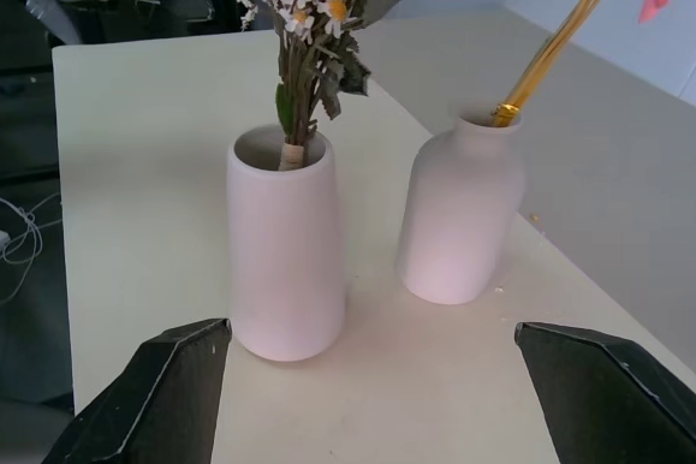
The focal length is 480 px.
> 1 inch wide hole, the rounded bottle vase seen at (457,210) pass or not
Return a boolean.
False
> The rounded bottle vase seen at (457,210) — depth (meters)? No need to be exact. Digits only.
0.29
